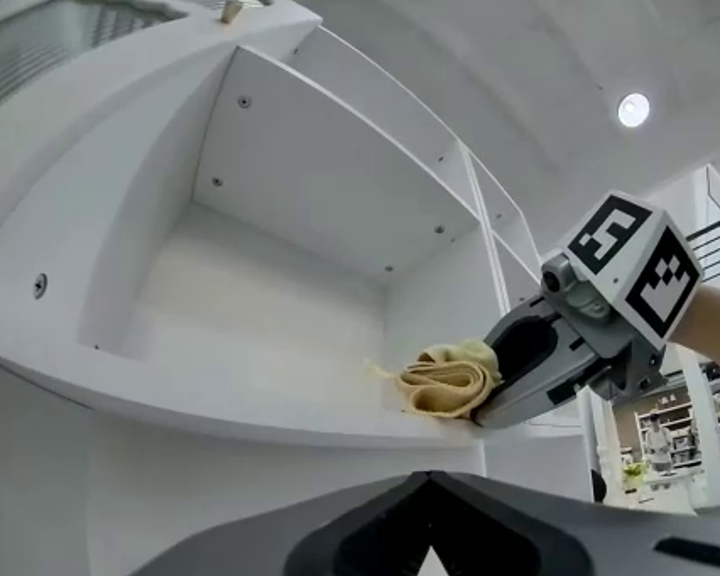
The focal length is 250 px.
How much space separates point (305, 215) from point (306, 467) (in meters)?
0.37

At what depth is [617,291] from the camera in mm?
90

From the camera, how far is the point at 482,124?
3.04 metres

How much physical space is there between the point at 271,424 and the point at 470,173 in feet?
1.78

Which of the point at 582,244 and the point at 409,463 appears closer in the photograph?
the point at 582,244

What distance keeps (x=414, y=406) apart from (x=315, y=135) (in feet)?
1.04

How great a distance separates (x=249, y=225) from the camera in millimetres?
431

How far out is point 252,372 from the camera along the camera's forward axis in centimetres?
32.5

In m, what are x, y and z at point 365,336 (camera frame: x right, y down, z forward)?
(0.009, 0.087, 0.454)

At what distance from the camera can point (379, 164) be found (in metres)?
0.33

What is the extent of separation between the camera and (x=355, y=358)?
0.42 m

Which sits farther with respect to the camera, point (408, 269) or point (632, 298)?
point (408, 269)

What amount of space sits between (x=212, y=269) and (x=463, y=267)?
36.7 cm

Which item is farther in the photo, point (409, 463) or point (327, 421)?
point (409, 463)

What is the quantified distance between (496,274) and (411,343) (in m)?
0.17

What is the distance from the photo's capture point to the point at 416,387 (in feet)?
0.54

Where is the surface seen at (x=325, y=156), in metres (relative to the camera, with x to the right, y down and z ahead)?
(-0.048, -0.169, 0.327)

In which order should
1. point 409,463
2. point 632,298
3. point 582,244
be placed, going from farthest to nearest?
1. point 409,463
2. point 582,244
3. point 632,298

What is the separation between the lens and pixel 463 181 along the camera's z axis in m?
0.46

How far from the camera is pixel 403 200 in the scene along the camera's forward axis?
367mm

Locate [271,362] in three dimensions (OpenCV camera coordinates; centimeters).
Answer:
(-12.6, 9.8, 34.5)

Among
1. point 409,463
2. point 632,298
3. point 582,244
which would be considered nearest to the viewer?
point 632,298

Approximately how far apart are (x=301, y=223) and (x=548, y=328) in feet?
1.24
